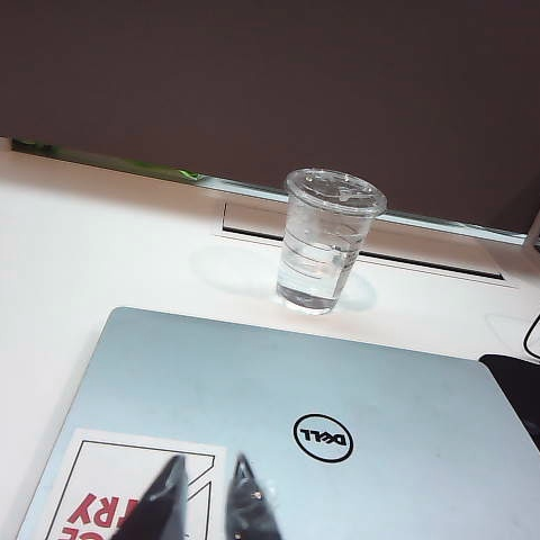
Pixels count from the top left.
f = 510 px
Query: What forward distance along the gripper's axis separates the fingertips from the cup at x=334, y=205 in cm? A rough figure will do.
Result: 35 cm
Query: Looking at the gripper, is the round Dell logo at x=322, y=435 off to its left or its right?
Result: Right
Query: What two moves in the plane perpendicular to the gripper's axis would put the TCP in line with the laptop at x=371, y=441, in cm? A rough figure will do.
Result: Right by 8 cm, then down by 18 cm
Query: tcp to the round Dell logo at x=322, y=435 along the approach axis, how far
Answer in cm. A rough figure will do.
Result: 18 cm
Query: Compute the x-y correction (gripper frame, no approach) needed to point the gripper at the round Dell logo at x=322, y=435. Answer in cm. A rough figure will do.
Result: Right by 5 cm, then down by 18 cm
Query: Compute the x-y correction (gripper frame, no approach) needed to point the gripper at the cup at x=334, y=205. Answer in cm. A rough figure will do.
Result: Right by 7 cm, then down by 8 cm
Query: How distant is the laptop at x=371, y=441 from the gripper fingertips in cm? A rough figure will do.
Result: 27 cm
